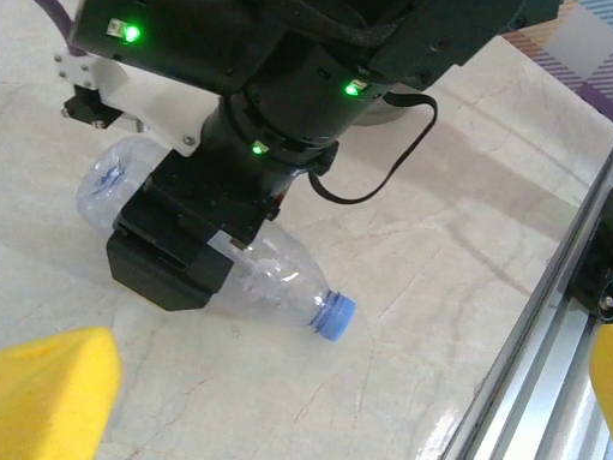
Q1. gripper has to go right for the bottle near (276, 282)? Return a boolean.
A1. false

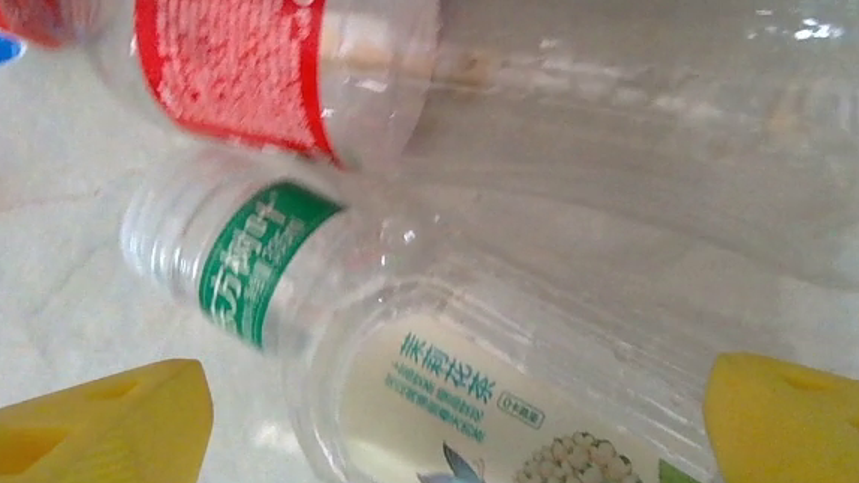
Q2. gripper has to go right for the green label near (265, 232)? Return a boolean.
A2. false

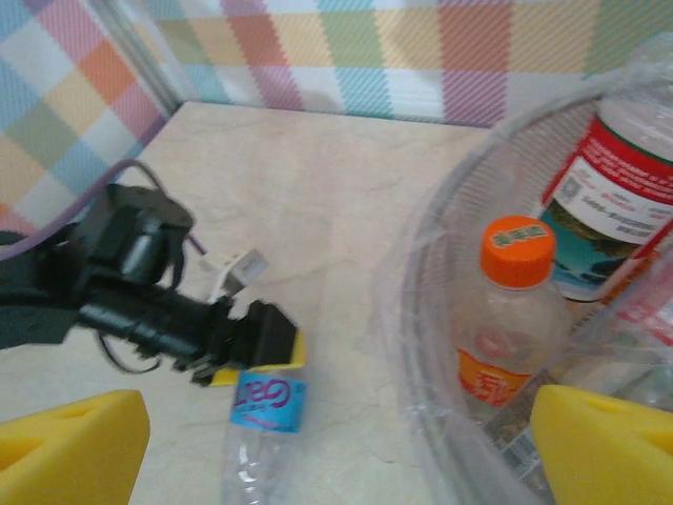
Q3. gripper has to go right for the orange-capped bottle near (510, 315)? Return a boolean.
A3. true

